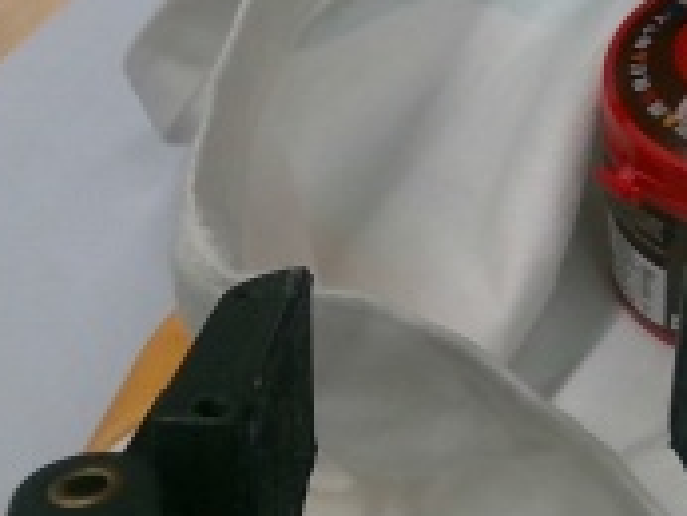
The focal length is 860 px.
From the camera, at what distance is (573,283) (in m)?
0.237

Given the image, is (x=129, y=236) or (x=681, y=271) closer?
(x=681, y=271)

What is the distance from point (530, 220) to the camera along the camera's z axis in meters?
0.196

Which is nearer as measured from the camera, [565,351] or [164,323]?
[565,351]

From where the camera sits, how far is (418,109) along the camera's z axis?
0.242m

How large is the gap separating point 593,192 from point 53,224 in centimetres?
18.9

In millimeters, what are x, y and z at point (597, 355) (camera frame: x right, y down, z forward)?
(68, 26, 223)

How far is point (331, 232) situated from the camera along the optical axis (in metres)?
0.229

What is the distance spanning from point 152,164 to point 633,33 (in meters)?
0.186

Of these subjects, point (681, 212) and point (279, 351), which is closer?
point (279, 351)

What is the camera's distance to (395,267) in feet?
0.707

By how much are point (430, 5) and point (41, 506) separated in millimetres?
205

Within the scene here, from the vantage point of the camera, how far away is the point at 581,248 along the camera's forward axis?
241 millimetres

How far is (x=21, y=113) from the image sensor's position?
0.358 meters

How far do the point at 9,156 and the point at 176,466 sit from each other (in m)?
0.301

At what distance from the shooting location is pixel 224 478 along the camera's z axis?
7.1 cm

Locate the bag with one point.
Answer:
[458,466]

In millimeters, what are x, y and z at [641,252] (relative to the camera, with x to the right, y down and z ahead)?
(70, -1, 197)
